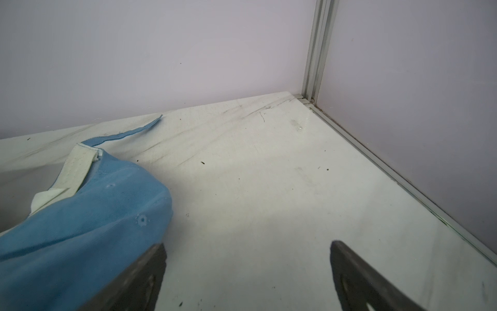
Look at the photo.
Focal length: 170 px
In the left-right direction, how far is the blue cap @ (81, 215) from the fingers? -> 13.4 centimeters to the left
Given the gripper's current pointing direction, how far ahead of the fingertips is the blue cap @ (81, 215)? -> About 4.0 centimeters
